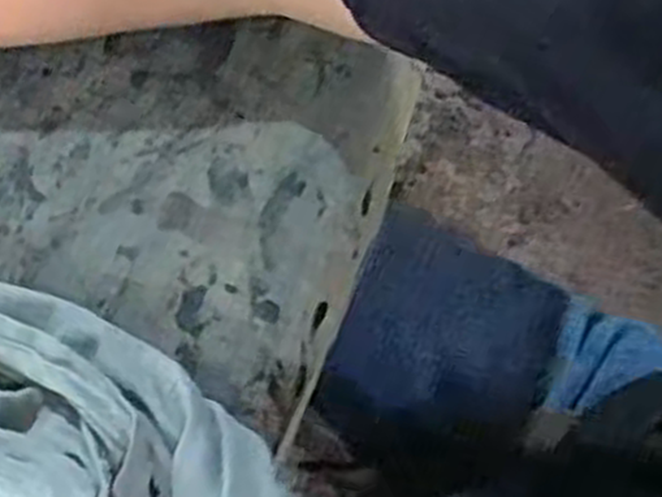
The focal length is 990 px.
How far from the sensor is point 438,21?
0.958ft

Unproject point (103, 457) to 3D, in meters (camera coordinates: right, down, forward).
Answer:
(-0.059, 0.054, 0.251)

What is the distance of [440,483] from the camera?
0.62 m

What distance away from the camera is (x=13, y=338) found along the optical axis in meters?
0.27

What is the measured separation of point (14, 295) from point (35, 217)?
0.03m

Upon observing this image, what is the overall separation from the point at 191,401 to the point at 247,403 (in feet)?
0.13

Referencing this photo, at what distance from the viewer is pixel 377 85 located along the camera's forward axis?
356 millimetres

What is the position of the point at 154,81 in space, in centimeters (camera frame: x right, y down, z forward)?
(-6.1, -5.8, 34.1)

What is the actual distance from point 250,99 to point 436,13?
8.2 cm

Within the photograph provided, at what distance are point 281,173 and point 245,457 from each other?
0.351 ft

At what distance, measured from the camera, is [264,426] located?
1.008 ft

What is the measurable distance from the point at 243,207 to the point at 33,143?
74mm

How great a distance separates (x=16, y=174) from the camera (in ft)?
1.05

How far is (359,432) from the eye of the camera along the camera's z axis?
62.0cm

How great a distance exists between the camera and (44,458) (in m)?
0.25

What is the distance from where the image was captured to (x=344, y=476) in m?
0.64

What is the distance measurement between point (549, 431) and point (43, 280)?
1.089 feet

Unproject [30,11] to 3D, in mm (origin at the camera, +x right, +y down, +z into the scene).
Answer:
(-94, -75, 305)
